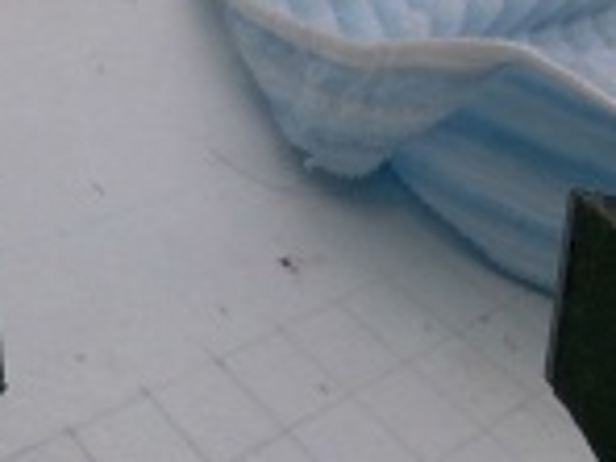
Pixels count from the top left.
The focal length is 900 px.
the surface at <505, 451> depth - 20.3 cm
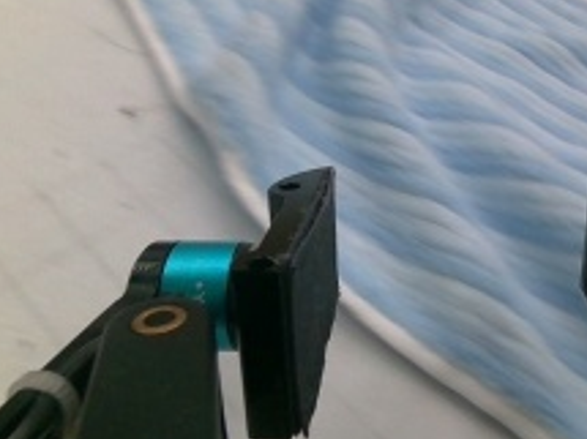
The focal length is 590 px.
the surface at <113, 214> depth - 18.3 cm
